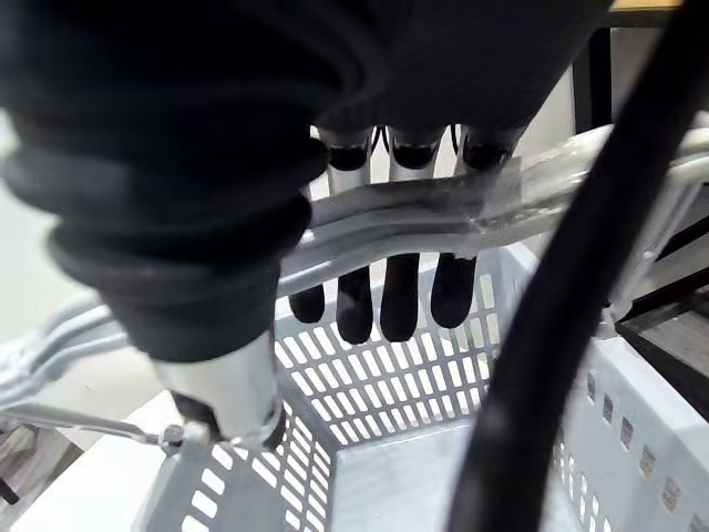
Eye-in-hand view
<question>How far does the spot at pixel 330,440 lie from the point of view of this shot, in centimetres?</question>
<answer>35.9 centimetres.</answer>
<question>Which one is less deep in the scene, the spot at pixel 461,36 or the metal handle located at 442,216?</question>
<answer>The spot at pixel 461,36.</answer>
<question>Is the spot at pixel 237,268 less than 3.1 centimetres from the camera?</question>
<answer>No.</answer>
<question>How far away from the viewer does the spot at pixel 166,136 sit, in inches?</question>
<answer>1.8 inches.</answer>
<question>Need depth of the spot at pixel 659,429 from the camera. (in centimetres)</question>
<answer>14.1 centimetres.</answer>
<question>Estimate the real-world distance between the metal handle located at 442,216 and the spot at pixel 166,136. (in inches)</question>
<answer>2.7 inches.</answer>
